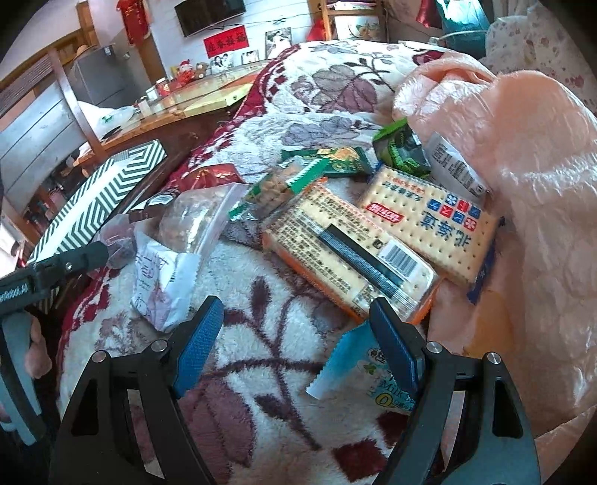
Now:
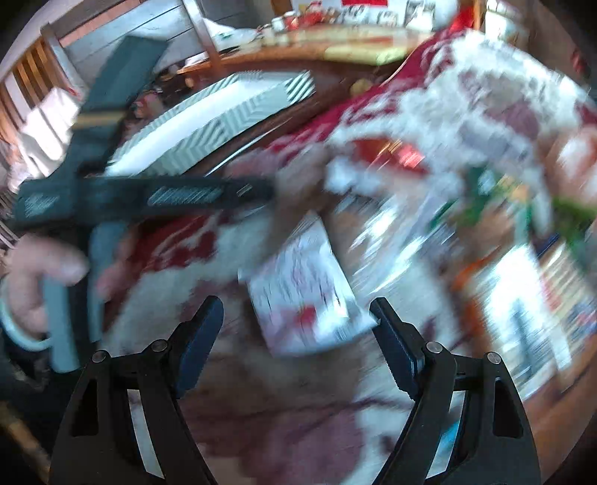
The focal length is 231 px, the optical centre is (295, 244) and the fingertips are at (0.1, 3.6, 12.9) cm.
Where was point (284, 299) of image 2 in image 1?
[147, 290]
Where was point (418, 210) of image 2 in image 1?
[221, 204]
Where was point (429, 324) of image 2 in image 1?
[260, 283]
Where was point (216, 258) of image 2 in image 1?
[111, 301]
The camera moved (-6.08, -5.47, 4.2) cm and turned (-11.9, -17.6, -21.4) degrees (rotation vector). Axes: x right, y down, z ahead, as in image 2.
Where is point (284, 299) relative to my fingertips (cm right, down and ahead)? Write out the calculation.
Match in image 1: (147, 290)
Lens distortion: noticeable, but triangulation still works here
Corrected for the turn = (147, 290) rotated by (11.9, 17.6, 21.4) degrees = (234, 202)
Shift in y = 202 - 299 = -97 px
Pixels from centre = 202 - 244 = -42 px
Depth = (focal length · move down - pixels from centre · move ahead) / shift = (231 · (-5.47) - (-42) · 4.2) / (-97) = (-1263.57 - (-176.4)) / (-97) = -1087.17 / (-97) = 11.2 cm
Right of the camera = (x - centre x) · depth / focal length = (284 - 295) · 11.2 / 231 = -0.5 cm
Down from the camera = (y - centre y) · depth / focal length = (299 - 244) · 11.2 / 231 = 2.7 cm
Offset = (right, down, depth) - fingertips = (-0.5, 2.7, 11.2) - (0.1, 3.6, 12.9) = (-0.6, -0.9, -1.7) cm
Between the fingers? maybe
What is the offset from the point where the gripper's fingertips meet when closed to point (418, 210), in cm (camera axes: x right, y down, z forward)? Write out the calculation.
Match in image 1: (221, 204)
Lens distortion: too large to triangulate
Depth by eye ≈ 12.8 cm
Right of the camera ≈ 7.7 cm
Down from the camera ≈ -2.1 cm
Offset = (right, down, depth) - fingertips = (7.7, -2.1, 12.8) - (0.1, 3.6, 12.9) = (7.6, -5.7, -0.1) cm
Between the fingers? no
